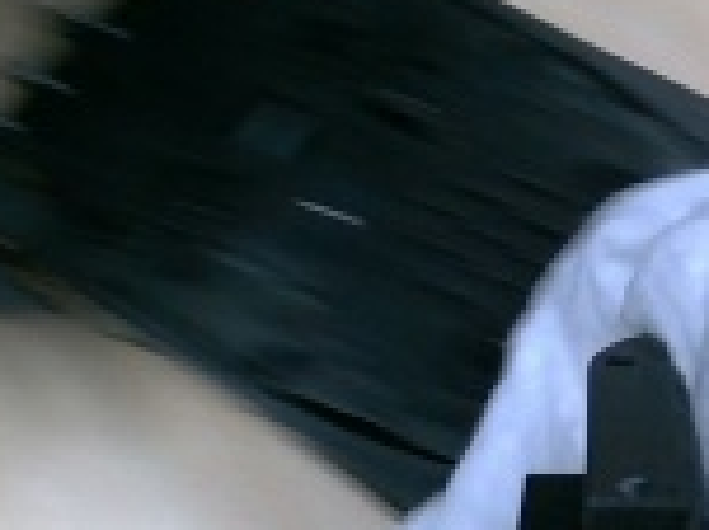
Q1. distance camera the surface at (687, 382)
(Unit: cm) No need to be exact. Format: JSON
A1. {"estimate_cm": 8}

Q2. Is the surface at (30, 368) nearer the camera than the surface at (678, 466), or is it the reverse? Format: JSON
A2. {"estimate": "surface at (678, 466)"}

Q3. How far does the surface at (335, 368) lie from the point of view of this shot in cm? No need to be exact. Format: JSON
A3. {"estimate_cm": 14}

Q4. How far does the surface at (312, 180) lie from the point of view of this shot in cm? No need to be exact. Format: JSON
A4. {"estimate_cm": 15}

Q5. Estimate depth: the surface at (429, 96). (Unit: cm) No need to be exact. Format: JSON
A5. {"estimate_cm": 16}

